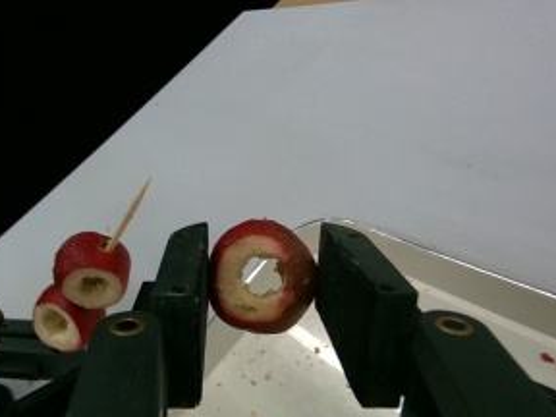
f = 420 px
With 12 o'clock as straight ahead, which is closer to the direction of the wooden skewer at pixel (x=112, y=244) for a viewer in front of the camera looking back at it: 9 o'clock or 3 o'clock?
3 o'clock.
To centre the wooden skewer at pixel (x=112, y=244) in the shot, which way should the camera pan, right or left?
Left.
